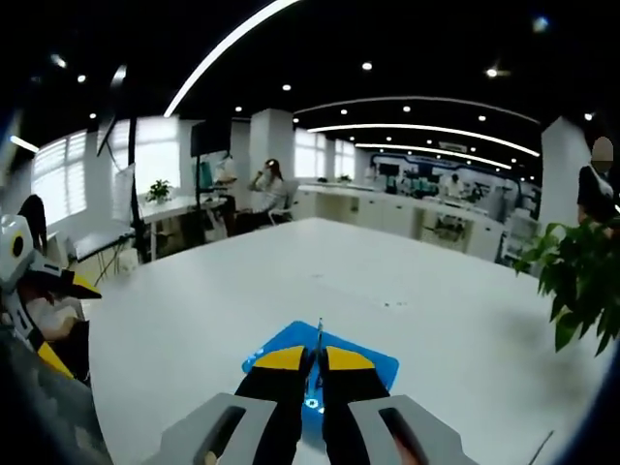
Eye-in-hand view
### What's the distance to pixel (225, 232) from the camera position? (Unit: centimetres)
258.1

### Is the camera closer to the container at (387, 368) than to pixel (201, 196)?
Yes.

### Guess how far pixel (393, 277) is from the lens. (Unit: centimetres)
53.8

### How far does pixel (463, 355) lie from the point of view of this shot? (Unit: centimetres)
25.6

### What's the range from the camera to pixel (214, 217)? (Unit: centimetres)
217.8

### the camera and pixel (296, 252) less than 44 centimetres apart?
No.

